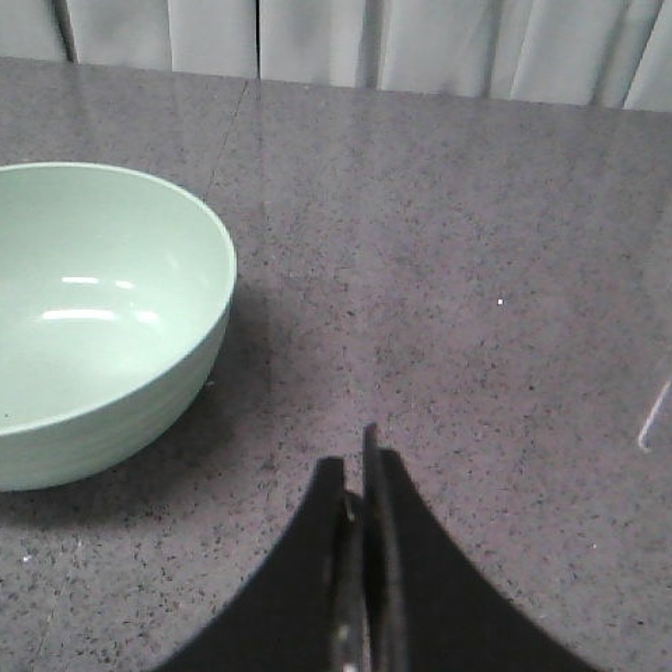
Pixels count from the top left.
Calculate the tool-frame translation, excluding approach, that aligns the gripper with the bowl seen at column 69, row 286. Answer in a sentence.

Move the gripper 6.7 inches to the left and 2.2 inches down.

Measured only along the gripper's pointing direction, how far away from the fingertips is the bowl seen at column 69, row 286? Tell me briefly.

11.5 inches.

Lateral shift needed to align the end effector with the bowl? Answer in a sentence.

It's 6.7 inches to the left.

